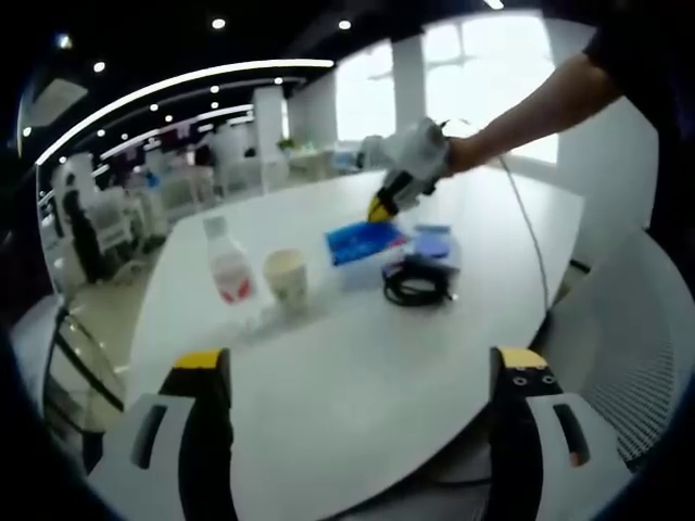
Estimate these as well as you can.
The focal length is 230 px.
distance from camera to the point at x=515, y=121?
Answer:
215 millimeters
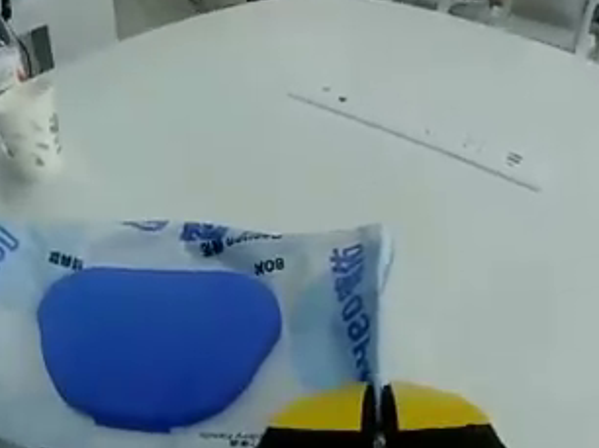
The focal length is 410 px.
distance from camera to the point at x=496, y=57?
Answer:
597 millimeters
